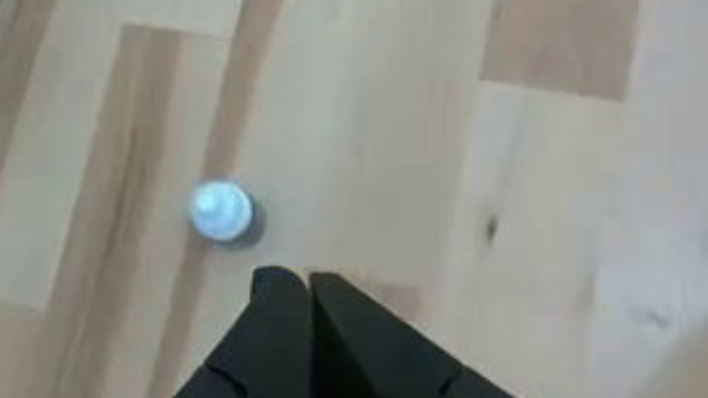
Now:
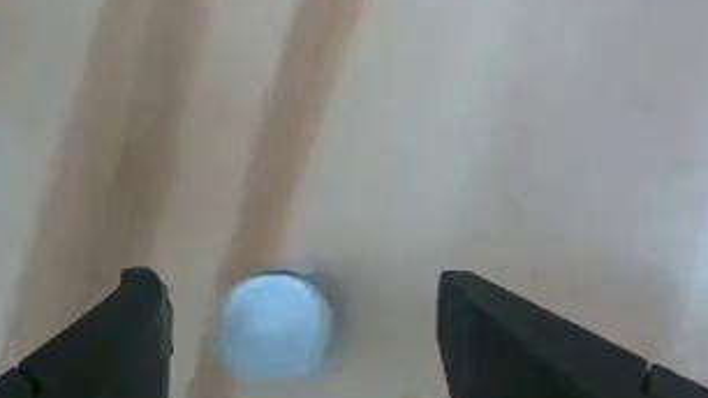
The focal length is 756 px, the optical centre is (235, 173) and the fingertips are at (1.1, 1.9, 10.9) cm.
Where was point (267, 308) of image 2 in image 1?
[217, 197]
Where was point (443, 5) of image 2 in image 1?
[314, 41]
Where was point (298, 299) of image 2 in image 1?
[235, 194]
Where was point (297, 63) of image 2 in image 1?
[232, 80]
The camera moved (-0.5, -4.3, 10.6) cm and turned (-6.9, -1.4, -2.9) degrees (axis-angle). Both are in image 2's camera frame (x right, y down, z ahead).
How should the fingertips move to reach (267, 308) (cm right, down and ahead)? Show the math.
Same point in image 1: (217, 197)
Lens distortion: small
Corrected for the turn = (217, 197) rotated by (6.9, 1.4, 2.9) degrees = (237, 105)
Disparity in y = 105 - 308 = -203 px
Pixels from centre = 105 - 173 = -68 px
Depth = (focal length × move down - pixels from centre × move ahead) / disparity = (756 × (-4.3) - (-68) × 10.6) / (-203) = (-3250.8 - (-720.8)) / (-203) = -2530 / (-203) = 12.5 cm
Right of the camera = (x - centre x) × depth / focal length = (267 - 235) × 12.5 / 756 = 0.5 cm
Down from the camera = (y - centre y) × depth / focal length = (308 - 173) × 12.5 / 756 = 2.2 cm
From the fingertips = (right, down, depth) - fingertips = (0.5, 2.2, 12.5) - (1.1, 1.9, 10.9) = (-0.6, 0.3, 1.6) cm
If I closed now, would that point be between the fingertips? maybe
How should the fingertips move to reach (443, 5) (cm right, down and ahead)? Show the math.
Same point in image 1: (314, 41)
Lens distortion: small
Corrected for the turn = (314, 41) rotated by (6.9, 1.4, 2.9) degrees = (344, -51)
Disparity in x = 344 - 443 = -99 px
Pixels from centre = 344 - 235 = 109 px
Depth = (focal length × move right - pixels from centre × move ahead) / disparity = (756 × (-0.5) - 109 × 10.6) / (-99) = (-378 - 1155.4) / (-99) = -1533.4 / (-99) = 15.5 cm
Right of the camera = (x - centre x) × depth / focal length = (443 - 235) × 15.5 / 756 = 4.3 cm
Down from the camera = (y - centre y) × depth / focal length = (5 - 173) × 15.5 / 756 = -3.4 cm
From the fingertips = (right, down, depth) - fingertips = (4.3, -3.4, 15.5) - (1.1, 1.9, 10.9) = (3.2, -5.3, 4.6) cm
If I closed now, would that point be between the fingertips? no
